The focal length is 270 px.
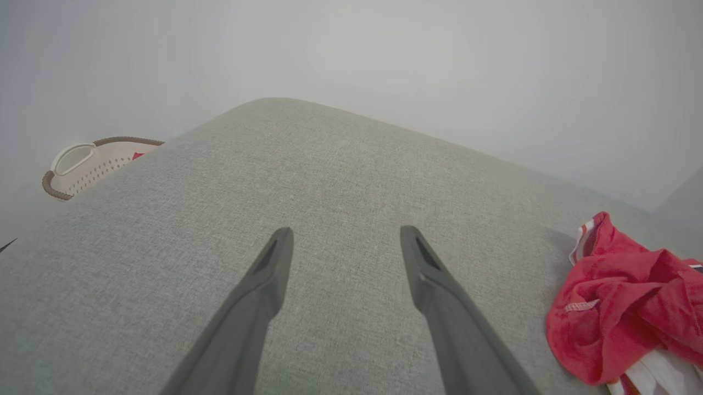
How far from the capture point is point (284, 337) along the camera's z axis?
0.586 feet

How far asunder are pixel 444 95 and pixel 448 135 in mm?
98

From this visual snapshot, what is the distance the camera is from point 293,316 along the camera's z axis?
0.618 ft

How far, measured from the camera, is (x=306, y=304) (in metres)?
0.195

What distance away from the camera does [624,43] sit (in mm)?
496

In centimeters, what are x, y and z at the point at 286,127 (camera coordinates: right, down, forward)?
(-9.6, -11.9, 39.4)

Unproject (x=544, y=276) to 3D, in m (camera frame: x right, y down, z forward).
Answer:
(0.180, 0.065, 0.249)

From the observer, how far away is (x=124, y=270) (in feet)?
0.626

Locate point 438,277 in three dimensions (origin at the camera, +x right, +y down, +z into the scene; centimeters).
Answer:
(2.4, 2.0, 7.6)

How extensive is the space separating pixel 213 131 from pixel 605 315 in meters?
0.452

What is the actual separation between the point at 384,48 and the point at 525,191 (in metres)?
0.446

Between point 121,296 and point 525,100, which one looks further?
point 525,100

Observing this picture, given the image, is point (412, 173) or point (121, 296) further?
point (412, 173)

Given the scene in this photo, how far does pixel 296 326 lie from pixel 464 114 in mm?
633

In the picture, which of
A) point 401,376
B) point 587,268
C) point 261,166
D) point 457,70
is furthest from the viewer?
point 457,70

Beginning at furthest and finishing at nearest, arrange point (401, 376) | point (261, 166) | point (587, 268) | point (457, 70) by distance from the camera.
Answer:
point (457, 70) → point (261, 166) → point (587, 268) → point (401, 376)

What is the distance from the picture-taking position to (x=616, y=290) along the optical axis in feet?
0.636

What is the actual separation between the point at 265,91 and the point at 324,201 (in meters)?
0.585

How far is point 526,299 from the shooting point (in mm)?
227

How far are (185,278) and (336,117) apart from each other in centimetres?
35.0

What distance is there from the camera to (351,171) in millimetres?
321

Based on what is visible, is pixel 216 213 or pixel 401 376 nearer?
pixel 401 376

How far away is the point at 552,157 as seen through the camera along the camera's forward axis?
65.4cm
